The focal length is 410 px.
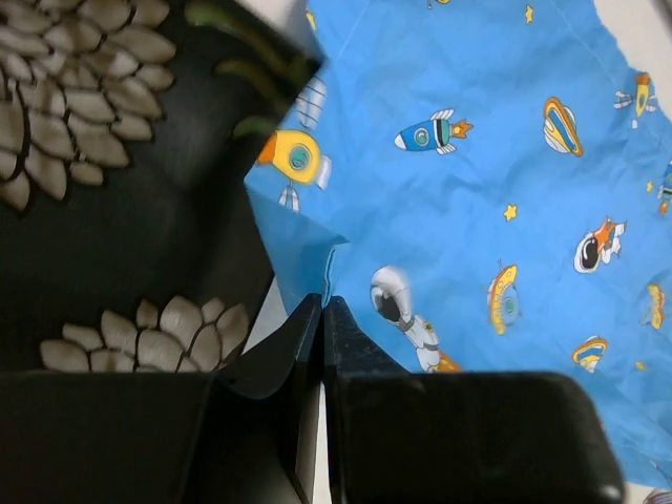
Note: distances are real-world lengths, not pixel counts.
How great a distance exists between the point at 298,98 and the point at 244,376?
0.498ft

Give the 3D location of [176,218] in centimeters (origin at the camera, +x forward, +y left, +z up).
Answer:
(18.2, 7.2, 1.7)

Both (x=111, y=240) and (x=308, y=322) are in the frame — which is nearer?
(x=308, y=322)

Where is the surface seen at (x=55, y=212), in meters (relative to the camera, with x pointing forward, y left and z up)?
(0.161, 0.112, 0.018)

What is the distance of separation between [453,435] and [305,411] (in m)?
0.070

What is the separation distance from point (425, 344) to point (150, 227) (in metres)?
0.167

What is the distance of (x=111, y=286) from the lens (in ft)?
0.568

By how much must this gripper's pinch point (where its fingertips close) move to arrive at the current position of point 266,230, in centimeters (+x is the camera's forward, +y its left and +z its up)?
(3.4, 2.7, 2.8)

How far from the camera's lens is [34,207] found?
15.7 cm

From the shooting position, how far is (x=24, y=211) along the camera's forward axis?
0.511 feet

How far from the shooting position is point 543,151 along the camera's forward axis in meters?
0.294

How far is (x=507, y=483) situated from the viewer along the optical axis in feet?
0.094

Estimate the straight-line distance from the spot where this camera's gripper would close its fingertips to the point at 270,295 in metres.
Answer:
0.065

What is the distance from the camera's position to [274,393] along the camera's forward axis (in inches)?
2.35

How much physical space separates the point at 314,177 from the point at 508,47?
0.571 ft

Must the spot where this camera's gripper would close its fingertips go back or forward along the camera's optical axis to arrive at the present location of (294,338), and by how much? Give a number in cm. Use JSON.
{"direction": "back", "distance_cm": 5.0}

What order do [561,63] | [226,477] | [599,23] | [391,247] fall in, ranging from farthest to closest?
[599,23] → [561,63] → [391,247] → [226,477]

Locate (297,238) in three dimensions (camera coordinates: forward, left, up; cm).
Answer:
(18.2, 1.8, 0.8)

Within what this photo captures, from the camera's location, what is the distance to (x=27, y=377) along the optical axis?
0.111 feet

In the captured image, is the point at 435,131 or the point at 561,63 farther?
the point at 561,63

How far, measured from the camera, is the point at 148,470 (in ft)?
0.095

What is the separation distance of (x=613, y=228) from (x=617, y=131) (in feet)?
0.265

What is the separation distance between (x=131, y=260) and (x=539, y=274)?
271 mm

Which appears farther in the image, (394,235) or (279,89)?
(394,235)

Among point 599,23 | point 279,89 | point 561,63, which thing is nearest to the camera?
point 279,89

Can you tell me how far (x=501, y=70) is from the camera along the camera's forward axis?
267 millimetres

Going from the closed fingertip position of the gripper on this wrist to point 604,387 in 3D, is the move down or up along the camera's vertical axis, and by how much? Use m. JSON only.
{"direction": "down", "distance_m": 0.100}
